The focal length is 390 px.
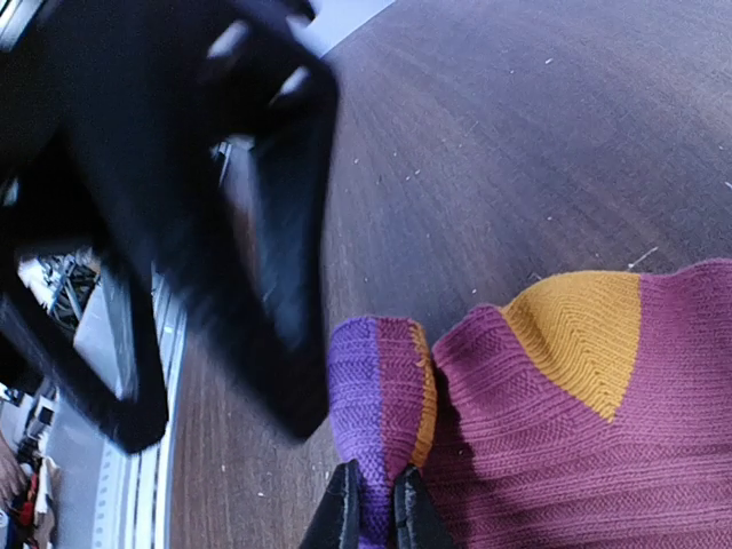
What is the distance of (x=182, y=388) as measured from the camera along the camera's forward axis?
0.699ft

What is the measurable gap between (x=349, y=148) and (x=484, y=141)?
0.324 feet

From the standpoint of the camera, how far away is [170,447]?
0.189 m

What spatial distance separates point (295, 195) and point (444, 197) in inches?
3.71

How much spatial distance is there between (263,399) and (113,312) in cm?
6.6

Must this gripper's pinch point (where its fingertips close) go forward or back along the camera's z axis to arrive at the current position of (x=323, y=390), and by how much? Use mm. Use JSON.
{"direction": "back", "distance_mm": 28}

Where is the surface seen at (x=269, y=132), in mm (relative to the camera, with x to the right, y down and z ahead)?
(-21, -29, 76)

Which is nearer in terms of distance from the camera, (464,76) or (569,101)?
(569,101)

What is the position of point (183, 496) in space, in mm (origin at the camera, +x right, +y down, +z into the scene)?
(-96, 115, 160)

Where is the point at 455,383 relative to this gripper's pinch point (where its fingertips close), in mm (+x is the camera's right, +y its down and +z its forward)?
(20, -26, 4)

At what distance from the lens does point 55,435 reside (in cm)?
42.3

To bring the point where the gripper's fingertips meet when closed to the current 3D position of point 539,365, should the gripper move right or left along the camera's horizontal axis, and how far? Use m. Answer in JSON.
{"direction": "right", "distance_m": 0.037}

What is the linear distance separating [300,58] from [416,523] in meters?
0.092

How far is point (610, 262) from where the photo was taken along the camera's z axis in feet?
0.311

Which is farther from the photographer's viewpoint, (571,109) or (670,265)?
(571,109)

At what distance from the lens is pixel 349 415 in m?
0.087

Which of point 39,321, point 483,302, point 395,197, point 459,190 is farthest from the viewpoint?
point 395,197

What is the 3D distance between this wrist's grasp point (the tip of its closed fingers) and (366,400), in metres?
0.025

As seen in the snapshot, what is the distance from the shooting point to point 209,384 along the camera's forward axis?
0.195 m

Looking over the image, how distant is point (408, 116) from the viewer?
206 mm

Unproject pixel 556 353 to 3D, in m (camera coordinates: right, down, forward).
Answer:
(0.043, 0.019, 0.082)

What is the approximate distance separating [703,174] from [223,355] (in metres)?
0.131

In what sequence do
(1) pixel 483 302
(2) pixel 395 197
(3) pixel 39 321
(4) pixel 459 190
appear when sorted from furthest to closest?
(2) pixel 395 197
(4) pixel 459 190
(1) pixel 483 302
(3) pixel 39 321

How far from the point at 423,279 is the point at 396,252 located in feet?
0.072

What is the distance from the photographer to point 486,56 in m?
0.189

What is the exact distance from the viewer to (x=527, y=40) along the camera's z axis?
0.173 metres
